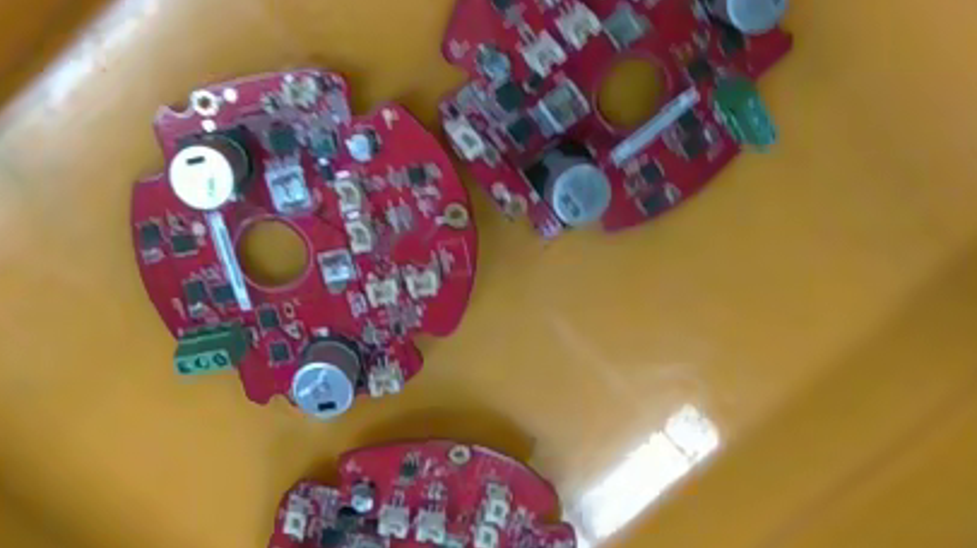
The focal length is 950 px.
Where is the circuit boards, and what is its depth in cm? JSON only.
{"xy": [304, 236], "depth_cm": 24.8}
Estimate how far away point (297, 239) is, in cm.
25.2
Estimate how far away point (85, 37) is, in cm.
23.3
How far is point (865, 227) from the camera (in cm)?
27.6
